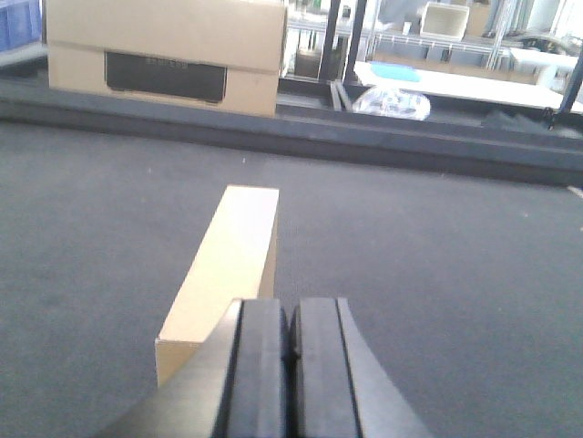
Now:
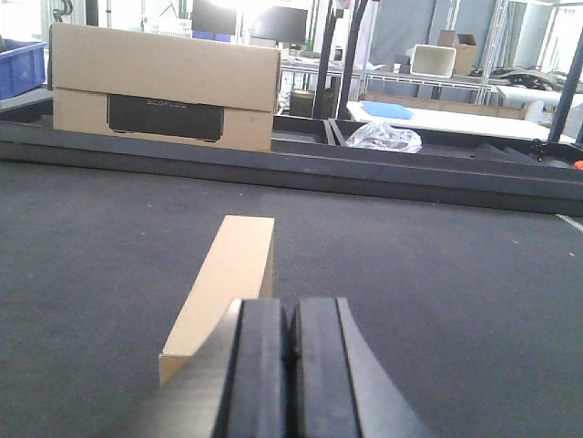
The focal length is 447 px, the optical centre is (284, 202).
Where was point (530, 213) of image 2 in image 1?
[541, 184]
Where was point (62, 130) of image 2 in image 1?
[59, 89]
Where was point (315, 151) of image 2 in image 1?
[321, 116]
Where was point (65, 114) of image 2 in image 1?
[61, 71]
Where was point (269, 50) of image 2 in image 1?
[275, 6]
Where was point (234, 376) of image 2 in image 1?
on the gripper
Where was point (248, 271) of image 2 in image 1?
[251, 249]
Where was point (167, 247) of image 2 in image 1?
[167, 215]
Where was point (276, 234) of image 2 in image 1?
[280, 204]
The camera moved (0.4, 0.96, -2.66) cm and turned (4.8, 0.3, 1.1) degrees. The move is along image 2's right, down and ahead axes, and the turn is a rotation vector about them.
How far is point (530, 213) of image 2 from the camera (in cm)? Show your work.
In image 1: (541, 184)
Lens distortion: small
With the camera's turn undone = (541, 184) rotated by (-4.8, -0.3, -1.1) degrees = (538, 217)
Parallax in x = 538 - 530 = 8 px, too small to triangulate
Depth by eye ~ 102.7 cm
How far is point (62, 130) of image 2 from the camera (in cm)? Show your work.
In image 1: (59, 89)
Lens distortion: small
With the camera's turn undone = (59, 89) rotated by (-4.8, -0.3, -1.1) degrees = (58, 132)
Parallax in x = 58 - 62 = -4 px, too small to triangulate
Depth by eye ~ 96.8 cm
